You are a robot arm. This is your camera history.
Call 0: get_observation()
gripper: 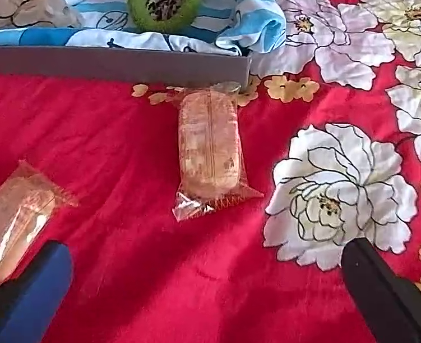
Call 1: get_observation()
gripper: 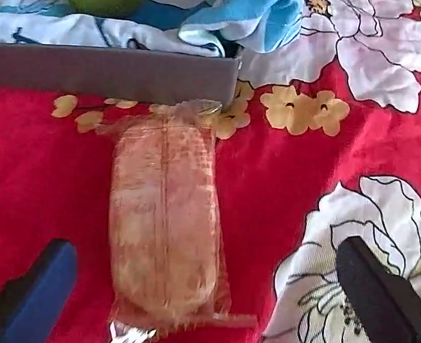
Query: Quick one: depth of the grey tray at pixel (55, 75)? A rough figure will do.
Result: About 16 centimeters.
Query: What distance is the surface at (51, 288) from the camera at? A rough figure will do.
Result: That's 9 centimeters.
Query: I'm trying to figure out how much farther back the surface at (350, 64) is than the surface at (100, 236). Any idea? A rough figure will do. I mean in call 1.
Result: 4 centimeters farther.
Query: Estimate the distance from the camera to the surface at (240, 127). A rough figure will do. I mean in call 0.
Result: About 25 centimeters from the camera.
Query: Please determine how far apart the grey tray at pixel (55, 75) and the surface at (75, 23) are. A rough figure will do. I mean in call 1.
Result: About 3 centimeters apart.
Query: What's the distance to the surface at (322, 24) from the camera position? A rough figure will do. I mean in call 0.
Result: The depth is 31 centimeters.
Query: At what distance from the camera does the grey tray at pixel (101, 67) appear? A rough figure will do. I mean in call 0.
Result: It's roughly 27 centimeters from the lens.
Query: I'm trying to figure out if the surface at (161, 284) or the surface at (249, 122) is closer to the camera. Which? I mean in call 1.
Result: The surface at (161, 284), it seems.
